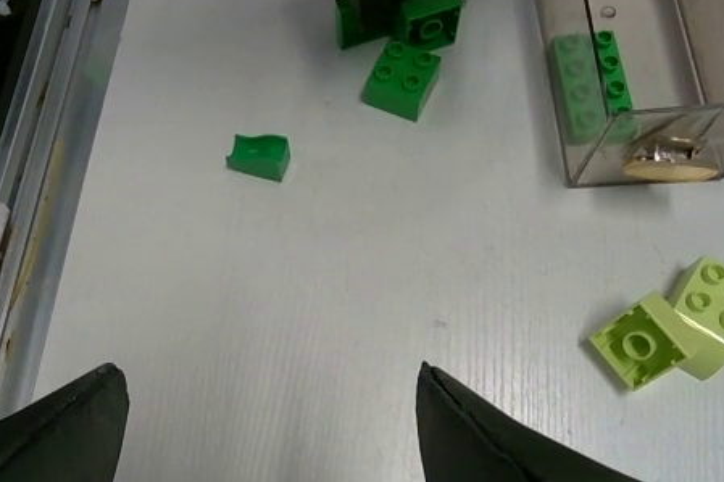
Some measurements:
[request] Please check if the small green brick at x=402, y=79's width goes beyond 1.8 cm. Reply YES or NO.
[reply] YES.
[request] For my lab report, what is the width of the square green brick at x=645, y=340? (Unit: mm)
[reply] 36 mm.
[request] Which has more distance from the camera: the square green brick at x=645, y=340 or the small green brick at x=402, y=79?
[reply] The small green brick.
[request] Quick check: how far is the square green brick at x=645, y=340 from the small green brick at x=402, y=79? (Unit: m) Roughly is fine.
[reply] 0.18 m.
